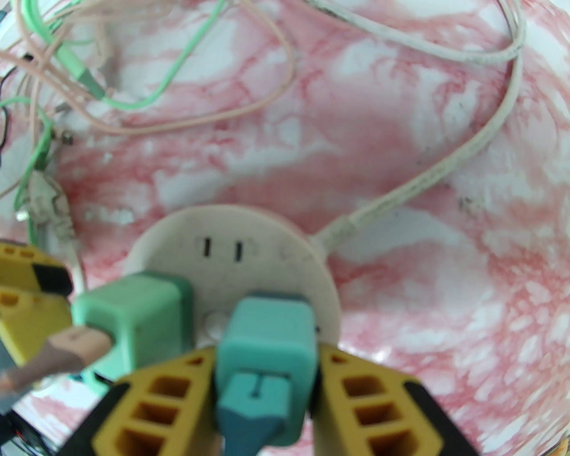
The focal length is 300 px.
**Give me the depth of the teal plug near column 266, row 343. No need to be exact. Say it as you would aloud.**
seven centimetres

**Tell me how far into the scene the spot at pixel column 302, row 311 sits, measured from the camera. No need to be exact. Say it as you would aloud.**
nine centimetres

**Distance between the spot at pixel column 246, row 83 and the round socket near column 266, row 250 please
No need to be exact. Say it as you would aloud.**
eight centimetres

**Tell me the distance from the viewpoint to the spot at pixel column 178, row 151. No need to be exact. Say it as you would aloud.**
fifteen centimetres

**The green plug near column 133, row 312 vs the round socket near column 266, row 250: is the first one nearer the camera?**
yes

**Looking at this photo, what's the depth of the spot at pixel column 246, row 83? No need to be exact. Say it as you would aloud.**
fourteen centimetres

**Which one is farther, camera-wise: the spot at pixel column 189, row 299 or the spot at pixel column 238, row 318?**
the spot at pixel column 189, row 299

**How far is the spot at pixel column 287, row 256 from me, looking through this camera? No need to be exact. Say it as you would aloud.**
eleven centimetres

